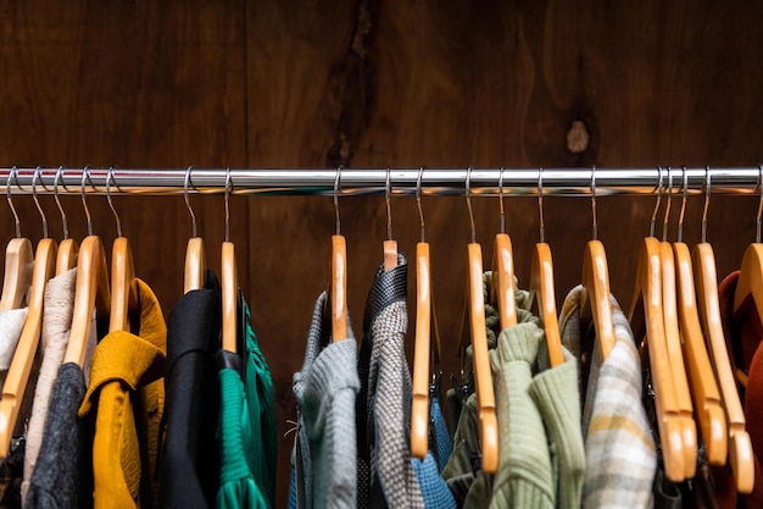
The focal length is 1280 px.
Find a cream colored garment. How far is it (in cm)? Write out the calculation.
Pixel: (50, 361)
Opposite edges: (23, 498), (67, 271)
Apparent span = √((67 − 23)² + (498 − 271)²) = 231 px
True span ≈ 21.0 cm
Distance = focal length × true span / apparent span = 1280 × 21.0 / 231 = 116.4 cm
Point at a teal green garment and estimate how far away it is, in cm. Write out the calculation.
Pixel: (261, 413)
Opposite edges: (244, 303), (268, 505)
Apparent span = √((268 − 244)² + (505 − 303)²) = 203 px
True span ≈ 19.2 cm
Distance = focal length × true span / apparent span = 1280 × 19.2 / 203 = 121.1 cm
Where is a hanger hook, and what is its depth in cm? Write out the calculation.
Pixel: (759, 205)
Opposite edges: (757, 243), (761, 165)
Apparent span = √((761 − 757)² + (243 − 165)²) = 78 px
True span ≈ 7.2 cm
Distance = focal length × true span / apparent span = 1280 × 7.2 / 78 = 118.2 cm
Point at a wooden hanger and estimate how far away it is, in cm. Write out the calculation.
Pixel: (722, 357)
Opposite edges: (707, 171), (746, 491)
Apparent span = √((746 − 707)² + (491 − 171)²) = 322 px
True span ≈ 28.1 cm
Distance = focal length × true span / apparent span = 1280 × 28.1 / 322 = 111.7 cm
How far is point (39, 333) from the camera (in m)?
1.168
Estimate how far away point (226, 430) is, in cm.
107.0
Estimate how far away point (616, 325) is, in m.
1.138
